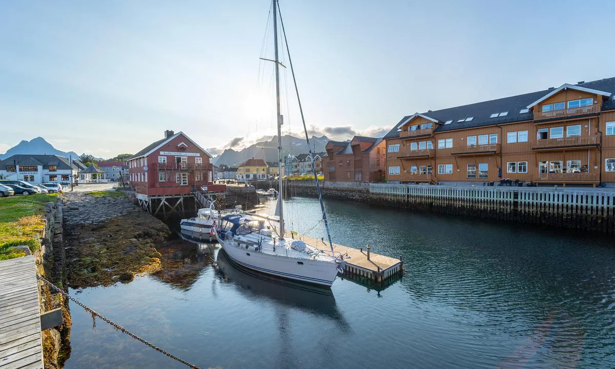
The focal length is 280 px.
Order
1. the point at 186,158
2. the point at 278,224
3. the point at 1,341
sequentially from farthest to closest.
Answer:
the point at 186,158
the point at 278,224
the point at 1,341

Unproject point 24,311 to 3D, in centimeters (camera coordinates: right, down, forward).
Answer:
(-745, 335, 747)

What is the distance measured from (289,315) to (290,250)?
3901mm

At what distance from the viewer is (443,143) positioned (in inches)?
1832

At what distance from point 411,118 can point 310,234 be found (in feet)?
104

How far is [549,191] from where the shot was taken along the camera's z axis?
31.6 metres

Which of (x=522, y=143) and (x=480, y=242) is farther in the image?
(x=522, y=143)

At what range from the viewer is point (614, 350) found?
34.7 ft

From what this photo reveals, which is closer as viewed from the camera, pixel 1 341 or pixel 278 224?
pixel 1 341

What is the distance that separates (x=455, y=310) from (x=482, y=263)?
8.11 m

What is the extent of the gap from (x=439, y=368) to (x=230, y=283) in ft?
40.0

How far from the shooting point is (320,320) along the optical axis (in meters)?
13.4

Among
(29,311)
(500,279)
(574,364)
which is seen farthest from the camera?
(500,279)

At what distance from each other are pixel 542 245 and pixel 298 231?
2223 centimetres

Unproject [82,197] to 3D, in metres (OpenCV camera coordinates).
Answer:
(-36.46, 2.04, 45.97)

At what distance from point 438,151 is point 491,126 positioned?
8.32 metres

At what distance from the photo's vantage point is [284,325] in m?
12.9

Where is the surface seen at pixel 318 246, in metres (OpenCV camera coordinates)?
(0.81, 4.57, 20.81)

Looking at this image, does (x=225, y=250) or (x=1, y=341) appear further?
(x=225, y=250)

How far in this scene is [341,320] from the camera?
43.7ft

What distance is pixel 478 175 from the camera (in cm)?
4253

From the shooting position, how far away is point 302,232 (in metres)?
31.3

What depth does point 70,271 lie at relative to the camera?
17.8 m
